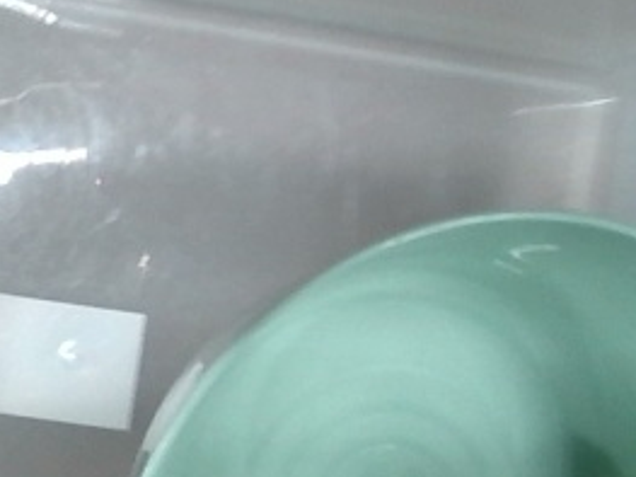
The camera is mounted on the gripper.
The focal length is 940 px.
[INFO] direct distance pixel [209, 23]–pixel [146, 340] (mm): 95
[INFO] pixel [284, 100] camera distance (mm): 278
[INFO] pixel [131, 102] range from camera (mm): 270
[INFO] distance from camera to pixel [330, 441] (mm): 179
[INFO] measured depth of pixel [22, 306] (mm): 267
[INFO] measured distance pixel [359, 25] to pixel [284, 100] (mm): 31
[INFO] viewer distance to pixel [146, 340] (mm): 275
